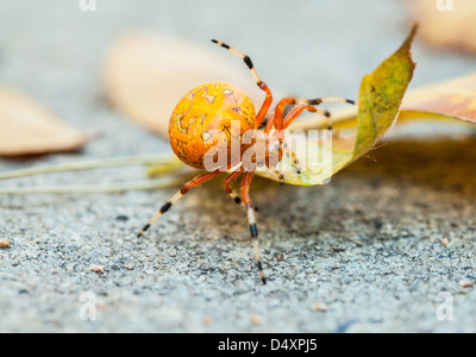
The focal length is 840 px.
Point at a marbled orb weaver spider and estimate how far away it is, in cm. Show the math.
Position in the image: (219, 118)
Opposite edges: (141, 235), (269, 89)
Size in pixels = √((269 - 141)² + (235 - 89)²) = 194 px
Physical size ≈ 2.5 cm
Distance = focal length × physical size / size in pixels = 840 × 2.5 / 194 = 10.8 cm
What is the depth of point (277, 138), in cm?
11.3
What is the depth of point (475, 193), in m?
0.118
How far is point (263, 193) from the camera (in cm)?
12.2
